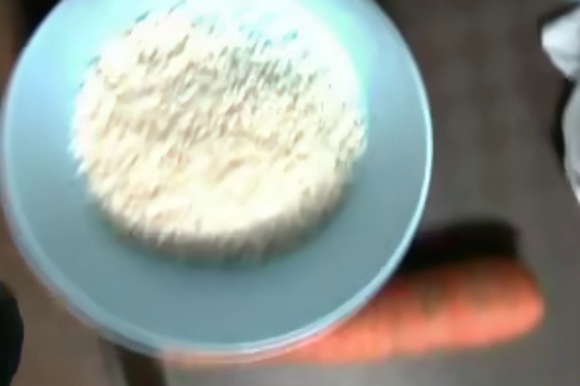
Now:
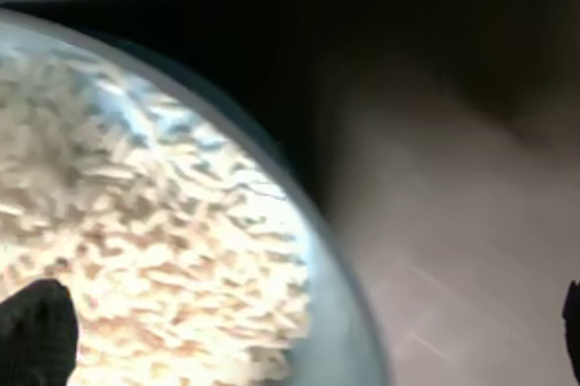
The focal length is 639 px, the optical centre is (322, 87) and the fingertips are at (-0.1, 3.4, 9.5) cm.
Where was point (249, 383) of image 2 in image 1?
[334, 184]
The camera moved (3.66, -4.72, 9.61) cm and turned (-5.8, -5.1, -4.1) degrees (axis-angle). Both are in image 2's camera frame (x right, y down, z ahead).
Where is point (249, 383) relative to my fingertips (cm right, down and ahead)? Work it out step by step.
Same point in image 1: (334, 184)
Lens distortion: small
Corrected for the turn = (334, 184) rotated by (5.8, 5.1, 4.1) degrees = (386, 122)
Shift in y = 122 − 383 = -261 px
Pixels from centre = 122 − 87 = 35 px
Depth = (focal length × move down − pixels from centre × move ahead) ÷ shift = (639 × (-4.72) − 35 × 9.61) ÷ (-261) = (-3016.08 − 336.35) ÷ (-261) = -3352.43 ÷ (-261) = 12.8 cm
Right of the camera = (x − centre x) × depth ÷ focal length = (249 − 322) × 12.8 ÷ 639 = -1.5 cm
Down from the camera = (y − centre y) × depth ÷ focal length = (383 − 87) × 12.8 ÷ 639 = 5.9 cm
Offset = (right, down, depth) − fingertips = (-1.5, 5.9, 12.8) − (-0.1, 3.4, 9.5) = (-1.4, 2.5, 3.3) cm
Is that point where the fingertips would close? no
